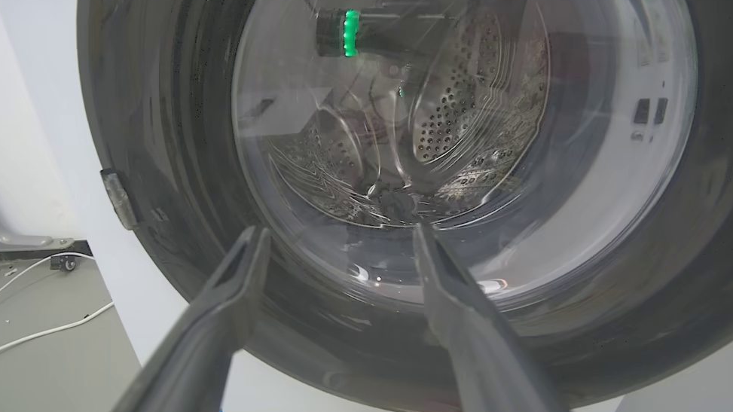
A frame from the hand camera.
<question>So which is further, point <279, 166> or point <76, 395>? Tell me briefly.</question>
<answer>Point <76, 395>, by depth.</answer>
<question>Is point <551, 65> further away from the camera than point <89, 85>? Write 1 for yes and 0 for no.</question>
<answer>1</answer>
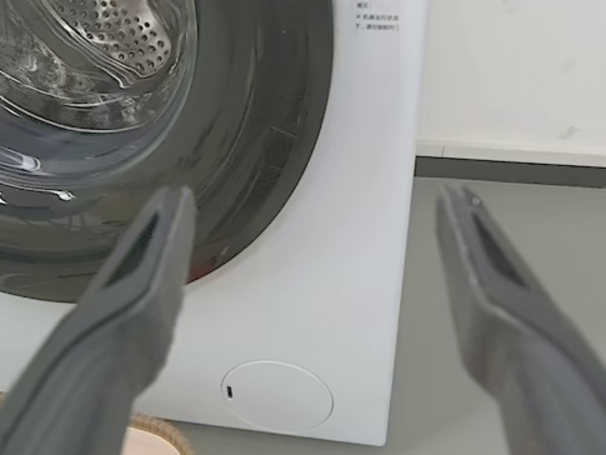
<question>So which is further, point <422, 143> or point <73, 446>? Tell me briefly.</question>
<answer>Point <422, 143>, by depth.</answer>
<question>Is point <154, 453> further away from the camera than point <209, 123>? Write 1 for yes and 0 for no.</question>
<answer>1</answer>
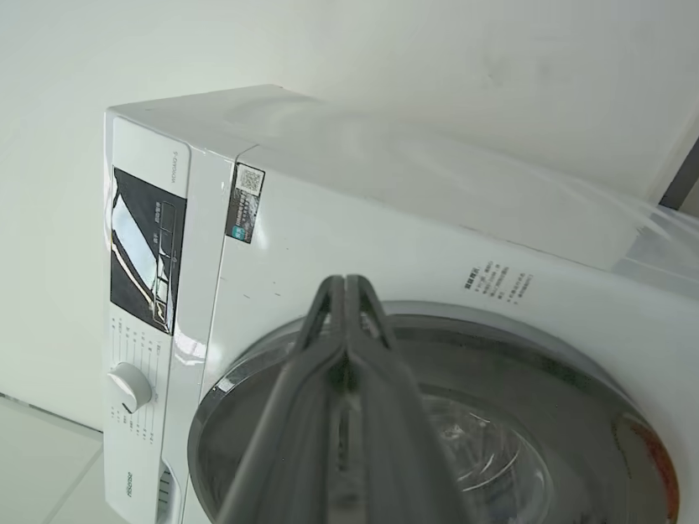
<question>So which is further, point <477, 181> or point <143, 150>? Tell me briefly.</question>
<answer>Point <477, 181>, by depth.</answer>
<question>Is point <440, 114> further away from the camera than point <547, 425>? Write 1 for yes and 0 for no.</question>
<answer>1</answer>
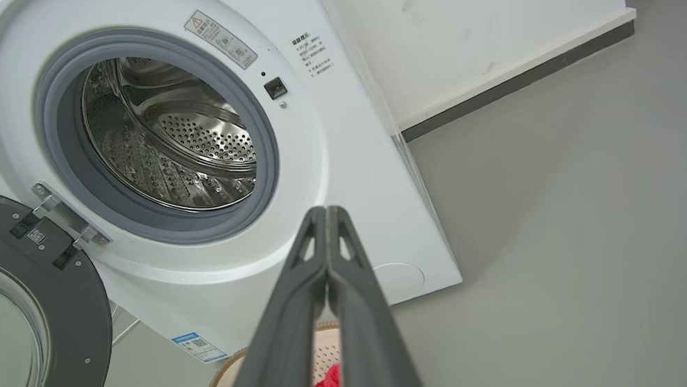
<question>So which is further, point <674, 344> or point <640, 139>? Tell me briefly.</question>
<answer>Point <640, 139>, by depth.</answer>
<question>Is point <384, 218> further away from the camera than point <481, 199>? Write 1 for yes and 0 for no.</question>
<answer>0</answer>
